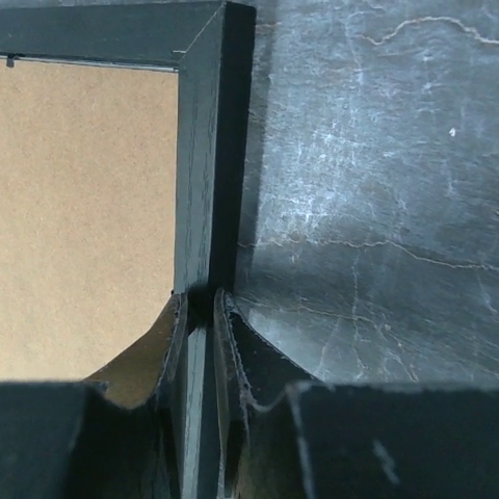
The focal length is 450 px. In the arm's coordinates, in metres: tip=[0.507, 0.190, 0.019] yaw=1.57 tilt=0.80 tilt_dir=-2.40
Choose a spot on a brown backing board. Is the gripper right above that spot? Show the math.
Brown backing board: at (18, 156)
Where the gripper would land: (206, 299)
Gap right in the image ≈ -0.104 m
Gap up in the image ≈ 0.041 m
Image right, in the arm's axes = (cos(yaw), sin(yaw)) = (cos(1.57), sin(1.57)) = (0.001, 1.000)
Image up, in the arm's axes = (-sin(yaw), cos(yaw)) = (-1.000, 0.001)
Move = gap right × image right + gap up × image up = -0.104 × (0.001, 1.000) + 0.041 × (-1.000, 0.001) = (-0.041, -0.104) m
Goal = tip + move = (0.507, 0.190) + (-0.041, -0.104) = (0.466, 0.086) m
Distance to move = √((-0.041)² + (-0.104)²) = 0.112 m
Lined up (within 0.02 m)? 0.112 ≥ 0.02, so no
